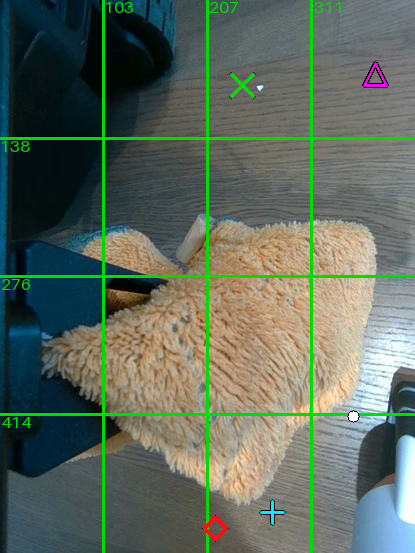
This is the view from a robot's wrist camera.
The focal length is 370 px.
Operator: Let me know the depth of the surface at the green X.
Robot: approximately 46.0 cm
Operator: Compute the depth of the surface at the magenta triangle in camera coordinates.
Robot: approximately 39.5 cm
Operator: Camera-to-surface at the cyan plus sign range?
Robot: approximately 37.4 cm
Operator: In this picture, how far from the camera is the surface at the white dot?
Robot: approximately 35.6 cm
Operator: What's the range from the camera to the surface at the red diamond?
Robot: approximately 39.8 cm
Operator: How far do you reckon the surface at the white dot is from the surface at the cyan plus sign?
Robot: approximately 13.7 cm
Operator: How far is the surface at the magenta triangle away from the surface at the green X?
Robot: approximately 14.6 cm
